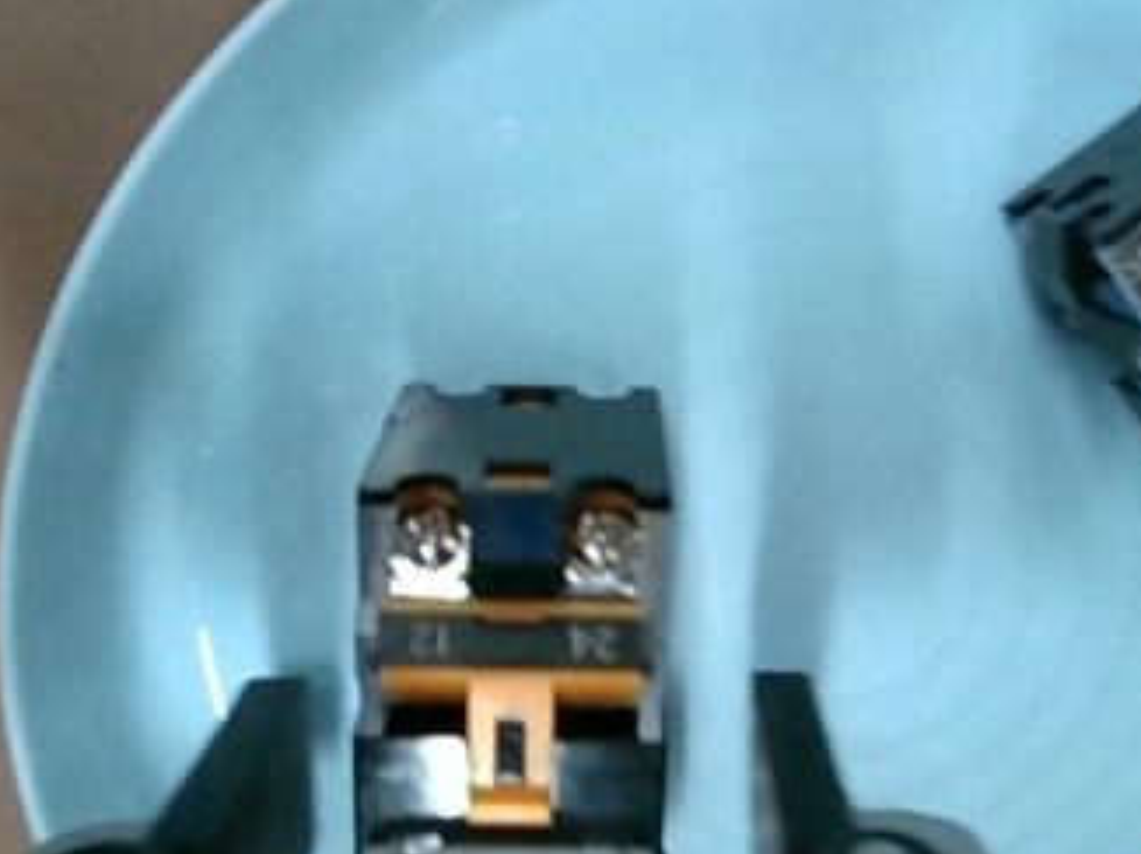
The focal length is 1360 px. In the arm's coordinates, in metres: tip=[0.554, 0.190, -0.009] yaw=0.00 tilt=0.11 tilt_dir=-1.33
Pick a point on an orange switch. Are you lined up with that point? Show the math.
Orange switch: pixel (512, 691)
Spot straight below the gripper: (531, 744)
Gap right in the image ≈ 0.000 m
Gap up in the image ≈ 0.026 m
Image right, in the arm's axes = (cos(yaw), sin(yaw)) = (cos(0.00), sin(0.00)) = (1.000, 0.000)
Image up, in the arm's axes = (-sin(yaw), cos(yaw)) = (0.000, 1.000)
Move = gap right × image right + gap up × image up = 0.000 × (1.000, 0.000) + 0.026 × (0.000, 1.000) = (0.000, 0.026) m
Goal = tip + move = (0.554, 0.190) + (0.000, 0.026) = (0.554, 0.216) m
Distance to move = √(0.000² + 0.026²) = 0.026 m
Lined up (within 0.02 m)? 0.026 ≥ 0.02, so no
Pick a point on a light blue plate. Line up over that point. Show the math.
Light blue plate: pixel (817, 43)
Spot straight below the gripper: (531, 744)
Gap right in the image ≈ 0.035 m
Gap up in the image ≈ 0.083 m
Image right, in the arm's axes = (cos(yaw), sin(yaw)) = (cos(0.00), sin(0.00)) = (1.000, 0.000)
Image up, in the arm's axes = (-sin(yaw), cos(yaw)) = (0.000, 1.000)
Move = gap right × image right + gap up × image up = 0.035 × (1.000, 0.000) + 0.083 × (0.000, 1.000) = (0.035, 0.083) m
Goal = tip + move = (0.554, 0.190) + (0.035, 0.083) = (0.589, 0.273) m
Distance to move = √(0.035² + 0.083²) = 0.090 m
Lined up already (within 0.02 m)? 0.090 ≥ 0.02, so no
